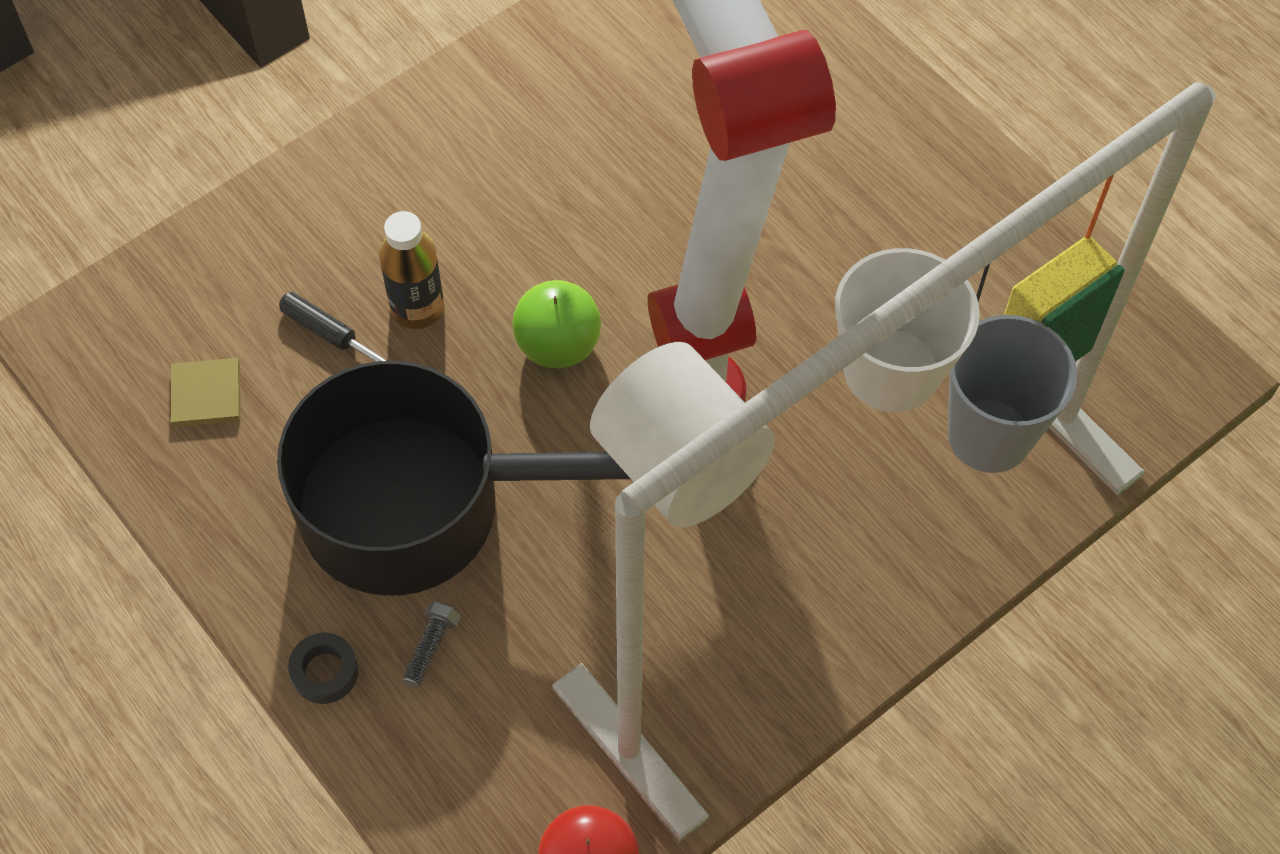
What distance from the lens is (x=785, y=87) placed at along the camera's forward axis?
1148 mm

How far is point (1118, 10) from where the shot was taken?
3082 millimetres

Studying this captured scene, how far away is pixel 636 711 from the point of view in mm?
1417

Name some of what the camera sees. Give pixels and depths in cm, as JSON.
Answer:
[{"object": "cup", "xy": [1007, 387], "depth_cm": 136.1}, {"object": "tile", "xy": [205, 392], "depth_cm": 166.2}]

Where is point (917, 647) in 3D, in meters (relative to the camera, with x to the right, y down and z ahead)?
(0.224, 0.178, 1.567)

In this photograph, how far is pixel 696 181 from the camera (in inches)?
70.04

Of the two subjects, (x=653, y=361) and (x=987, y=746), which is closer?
(x=653, y=361)

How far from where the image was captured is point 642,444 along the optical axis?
1170 mm

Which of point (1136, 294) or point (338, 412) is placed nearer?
point (338, 412)

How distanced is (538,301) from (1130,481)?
52.0 cm

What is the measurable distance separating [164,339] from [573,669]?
478mm

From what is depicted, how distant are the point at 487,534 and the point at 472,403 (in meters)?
0.118

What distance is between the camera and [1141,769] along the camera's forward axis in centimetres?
249.7

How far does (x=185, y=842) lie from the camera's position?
244.5 centimetres

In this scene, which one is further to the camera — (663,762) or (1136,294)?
(1136,294)

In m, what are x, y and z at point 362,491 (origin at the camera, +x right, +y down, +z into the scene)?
(-0.233, 0.054, 1.625)

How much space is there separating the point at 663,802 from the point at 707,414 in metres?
0.445

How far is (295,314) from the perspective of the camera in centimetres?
169.1
